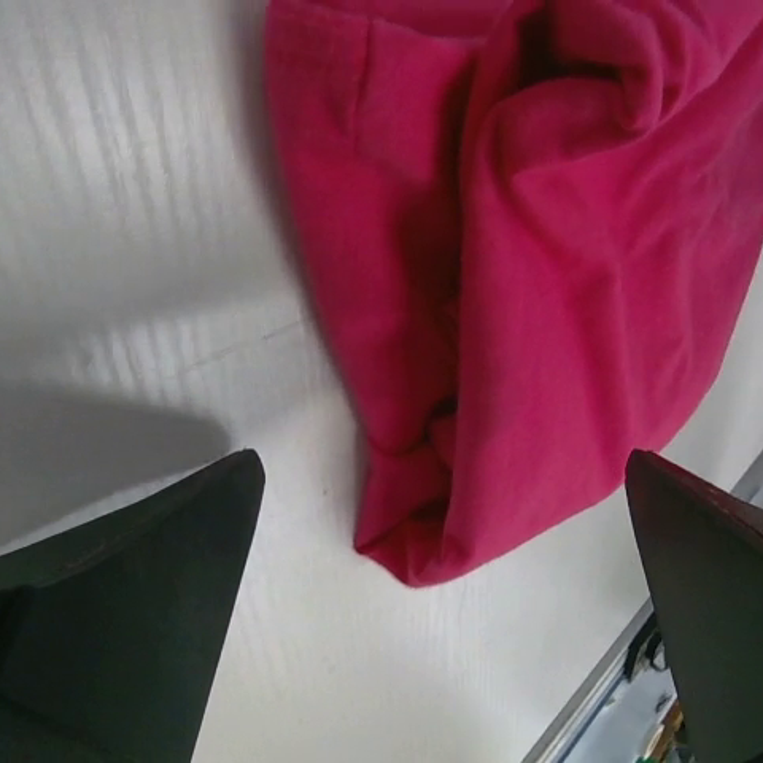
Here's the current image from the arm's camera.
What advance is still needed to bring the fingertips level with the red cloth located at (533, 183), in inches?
I'd say 1.8 inches.
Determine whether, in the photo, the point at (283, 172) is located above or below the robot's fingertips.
In the photo, the point at (283, 172) is above the robot's fingertips.
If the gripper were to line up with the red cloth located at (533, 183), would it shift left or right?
Right, no doubt.
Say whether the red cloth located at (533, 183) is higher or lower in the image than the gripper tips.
In the image, the red cloth located at (533, 183) appears higher than the gripper tips.
